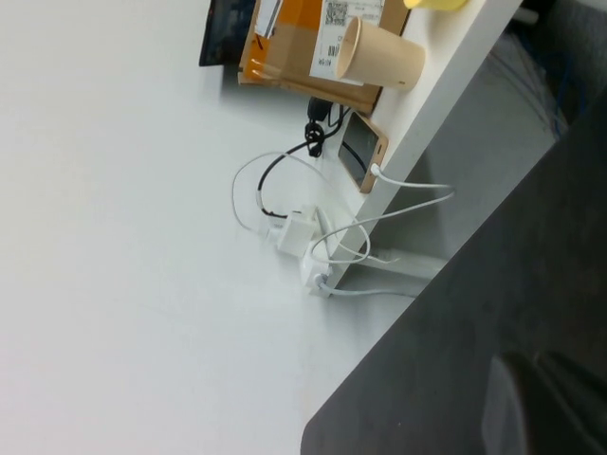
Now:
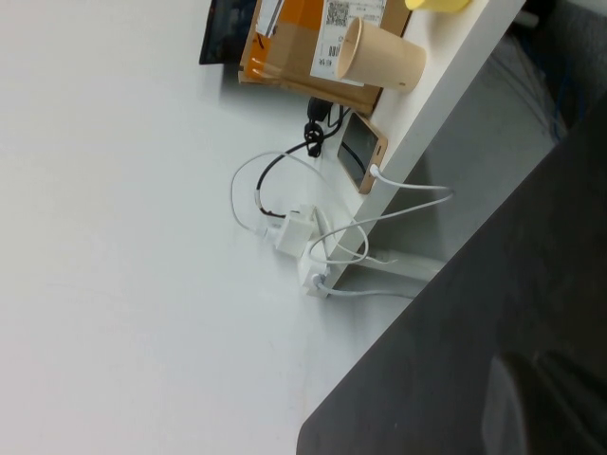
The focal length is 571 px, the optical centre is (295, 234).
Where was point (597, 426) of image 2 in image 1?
on the gripper
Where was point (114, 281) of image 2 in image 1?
[116, 283]
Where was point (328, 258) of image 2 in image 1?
[330, 258]
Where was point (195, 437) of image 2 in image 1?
[199, 438]
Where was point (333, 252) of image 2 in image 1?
[335, 252]
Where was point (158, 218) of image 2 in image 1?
[160, 220]
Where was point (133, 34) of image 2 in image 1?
[132, 36]
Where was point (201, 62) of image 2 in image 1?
[201, 63]
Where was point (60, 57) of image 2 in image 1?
[60, 60]
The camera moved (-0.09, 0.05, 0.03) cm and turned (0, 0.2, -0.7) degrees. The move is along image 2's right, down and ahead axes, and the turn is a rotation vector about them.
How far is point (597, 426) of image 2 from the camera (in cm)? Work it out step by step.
In image 1: it moves with the camera, so can't triangulate
Estimated depth ≈ 8.7 cm
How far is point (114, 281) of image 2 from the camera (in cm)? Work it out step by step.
In image 1: (116, 283)
Lens distortion: small
With the camera's turn undone = (116, 283) rotated by (0, -0.2, 0.7) degrees = (113, 281)
Parallax in x = 113 - 114 = -1 px, too small to triangulate
Estimated depth ≈ 71.8 cm
